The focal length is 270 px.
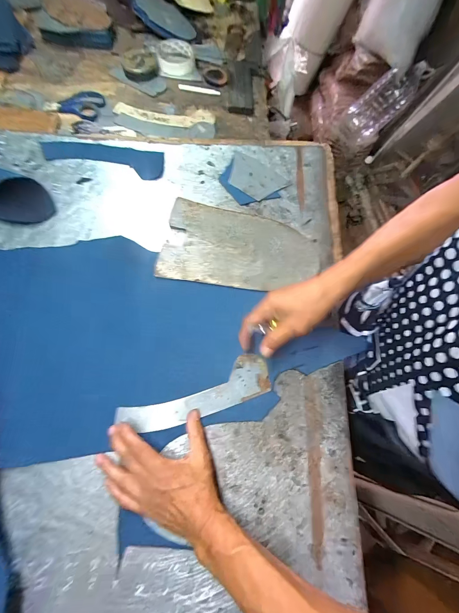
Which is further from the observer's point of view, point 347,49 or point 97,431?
point 347,49

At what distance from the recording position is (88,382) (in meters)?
0.400

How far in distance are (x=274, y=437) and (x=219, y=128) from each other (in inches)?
23.28

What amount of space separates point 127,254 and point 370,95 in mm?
1601

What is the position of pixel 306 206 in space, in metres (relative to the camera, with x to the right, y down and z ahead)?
(0.140, -0.182, 0.498)

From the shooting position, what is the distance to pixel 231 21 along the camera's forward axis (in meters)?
0.718

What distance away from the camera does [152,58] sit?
600 millimetres

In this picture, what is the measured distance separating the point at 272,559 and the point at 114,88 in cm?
85.7

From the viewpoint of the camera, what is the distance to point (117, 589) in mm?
321

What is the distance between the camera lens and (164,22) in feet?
2.235

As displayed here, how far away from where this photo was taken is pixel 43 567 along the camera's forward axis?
32.2cm

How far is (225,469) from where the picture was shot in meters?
0.369

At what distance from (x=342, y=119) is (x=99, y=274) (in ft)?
5.408

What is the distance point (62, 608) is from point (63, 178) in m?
0.613

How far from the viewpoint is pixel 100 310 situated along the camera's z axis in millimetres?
428

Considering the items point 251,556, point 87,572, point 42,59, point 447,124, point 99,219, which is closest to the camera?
point 251,556

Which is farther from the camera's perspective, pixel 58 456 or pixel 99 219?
pixel 99 219

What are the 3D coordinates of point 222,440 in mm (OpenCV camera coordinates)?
(-10, 186, 380)

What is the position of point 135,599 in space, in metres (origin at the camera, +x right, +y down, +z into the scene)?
(-0.109, 0.341, 0.319)

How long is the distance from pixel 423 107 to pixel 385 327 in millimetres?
1588

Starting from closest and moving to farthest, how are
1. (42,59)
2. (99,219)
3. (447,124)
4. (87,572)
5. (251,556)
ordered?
(251,556) → (87,572) → (99,219) → (42,59) → (447,124)

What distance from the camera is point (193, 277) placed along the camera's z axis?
442 mm

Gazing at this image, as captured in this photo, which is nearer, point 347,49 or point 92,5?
point 92,5
